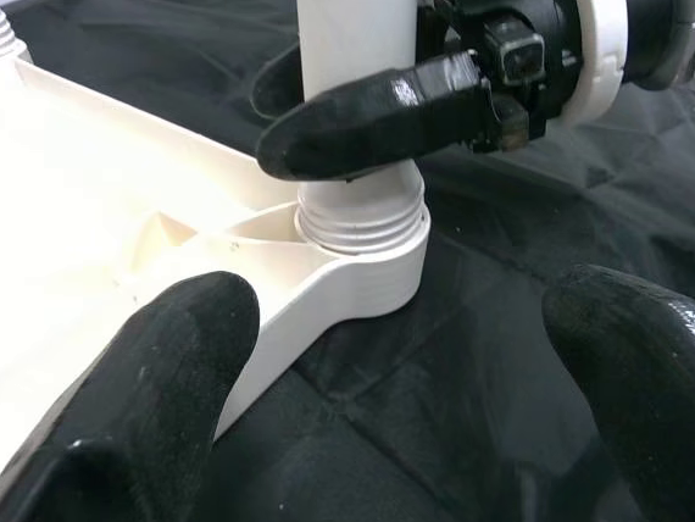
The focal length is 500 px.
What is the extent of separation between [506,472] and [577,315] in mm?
79

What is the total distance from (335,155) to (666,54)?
0.333ft

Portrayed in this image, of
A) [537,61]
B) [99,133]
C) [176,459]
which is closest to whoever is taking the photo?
[176,459]

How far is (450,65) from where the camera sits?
12.6 centimetres

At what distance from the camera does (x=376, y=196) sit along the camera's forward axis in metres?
0.159

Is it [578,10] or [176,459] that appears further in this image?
[578,10]

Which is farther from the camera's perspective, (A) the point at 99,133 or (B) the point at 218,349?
(A) the point at 99,133

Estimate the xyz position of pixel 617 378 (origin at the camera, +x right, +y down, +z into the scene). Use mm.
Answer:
(41, 18, 73)

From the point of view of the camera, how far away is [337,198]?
0.160m

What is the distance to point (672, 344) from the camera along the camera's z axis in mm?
66

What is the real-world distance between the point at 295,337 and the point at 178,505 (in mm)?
101

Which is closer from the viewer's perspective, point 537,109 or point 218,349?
point 218,349

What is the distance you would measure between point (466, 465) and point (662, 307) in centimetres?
9.4

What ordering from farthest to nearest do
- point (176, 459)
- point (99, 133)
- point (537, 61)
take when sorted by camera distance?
point (99, 133), point (537, 61), point (176, 459)

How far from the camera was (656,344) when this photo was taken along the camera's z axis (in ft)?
0.221

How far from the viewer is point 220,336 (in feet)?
0.267

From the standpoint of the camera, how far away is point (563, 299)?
0.093m

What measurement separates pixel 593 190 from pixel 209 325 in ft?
0.747

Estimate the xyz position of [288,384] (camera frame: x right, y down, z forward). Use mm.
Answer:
(-20, 43, 172)

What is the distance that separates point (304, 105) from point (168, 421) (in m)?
0.089

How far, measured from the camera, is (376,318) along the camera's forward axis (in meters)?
0.192

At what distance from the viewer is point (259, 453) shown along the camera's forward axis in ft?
0.509

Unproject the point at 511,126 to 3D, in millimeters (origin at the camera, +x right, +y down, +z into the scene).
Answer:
(43, -35, 130)
